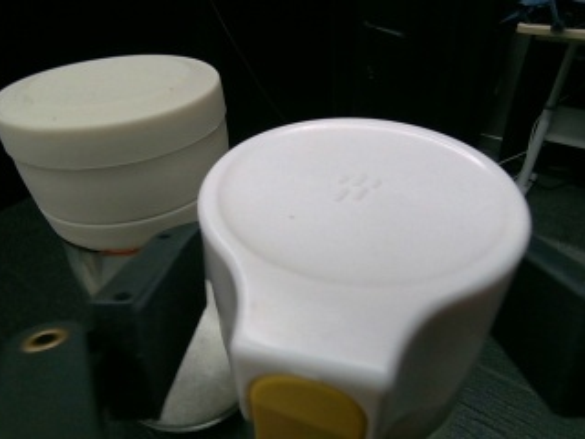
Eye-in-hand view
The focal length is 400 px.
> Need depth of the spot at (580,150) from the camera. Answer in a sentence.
Looking through the camera, the spot at (580,150) is about 1.821 metres away.
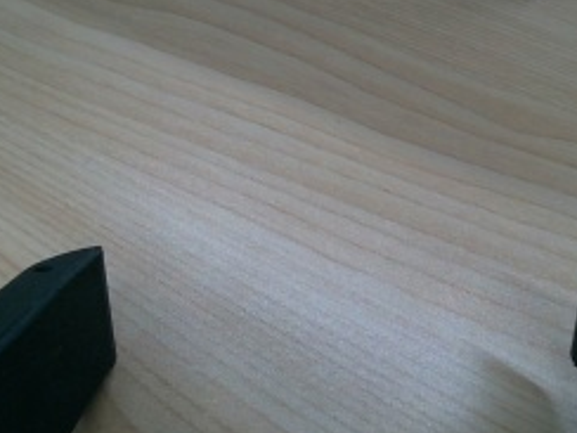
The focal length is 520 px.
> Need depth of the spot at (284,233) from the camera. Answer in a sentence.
Looking through the camera, the spot at (284,233) is about 0.148 metres away.
